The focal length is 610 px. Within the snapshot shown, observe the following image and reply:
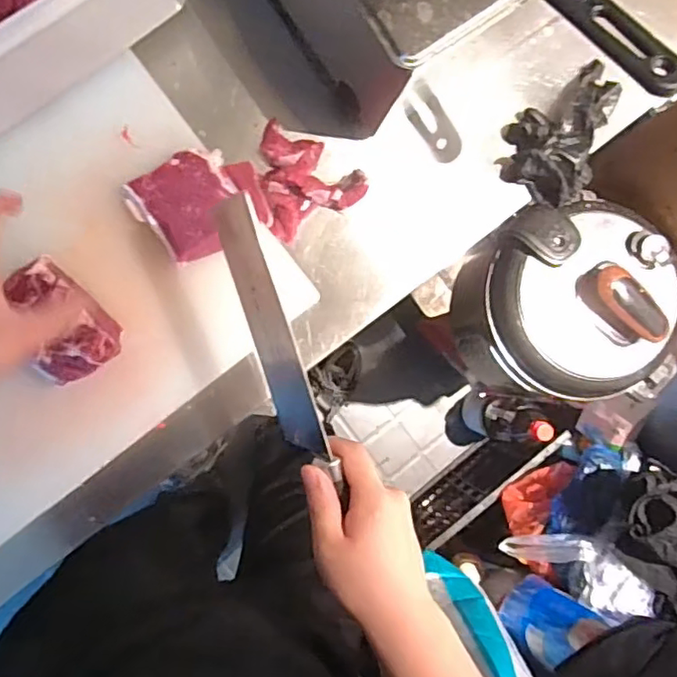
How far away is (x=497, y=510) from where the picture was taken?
1117 mm

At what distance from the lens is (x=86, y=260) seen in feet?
1.84

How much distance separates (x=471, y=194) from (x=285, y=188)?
19.8 cm

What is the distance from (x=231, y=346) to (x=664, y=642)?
0.71 metres

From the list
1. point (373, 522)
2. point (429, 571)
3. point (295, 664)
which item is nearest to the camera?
point (373, 522)

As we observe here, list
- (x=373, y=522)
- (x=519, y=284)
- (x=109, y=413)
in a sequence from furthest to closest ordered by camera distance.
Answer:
(x=519, y=284), (x=109, y=413), (x=373, y=522)

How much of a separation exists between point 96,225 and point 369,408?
0.88 m

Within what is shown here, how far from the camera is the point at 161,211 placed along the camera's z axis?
21.53 inches

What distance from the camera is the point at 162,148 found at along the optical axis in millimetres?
571

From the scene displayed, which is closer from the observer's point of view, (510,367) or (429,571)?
(510,367)

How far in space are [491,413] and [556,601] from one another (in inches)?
15.28

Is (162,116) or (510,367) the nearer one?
(162,116)

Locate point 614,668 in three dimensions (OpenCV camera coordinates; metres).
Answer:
(0.371, 0.443, 0.824)

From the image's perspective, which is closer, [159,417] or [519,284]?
[159,417]

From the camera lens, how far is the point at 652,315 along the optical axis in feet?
2.42

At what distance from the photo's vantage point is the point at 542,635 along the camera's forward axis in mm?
953

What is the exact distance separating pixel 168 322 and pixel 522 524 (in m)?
0.77

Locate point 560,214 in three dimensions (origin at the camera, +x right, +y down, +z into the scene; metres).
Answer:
(0.284, -0.159, 0.784)

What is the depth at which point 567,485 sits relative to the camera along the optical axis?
1057 millimetres

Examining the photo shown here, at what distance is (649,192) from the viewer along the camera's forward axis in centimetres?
79.3

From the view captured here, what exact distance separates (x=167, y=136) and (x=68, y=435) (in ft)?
0.96

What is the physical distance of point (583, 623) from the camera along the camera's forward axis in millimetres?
914

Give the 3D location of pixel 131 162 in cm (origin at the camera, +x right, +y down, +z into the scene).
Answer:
(-19.1, -16.3, 56.5)
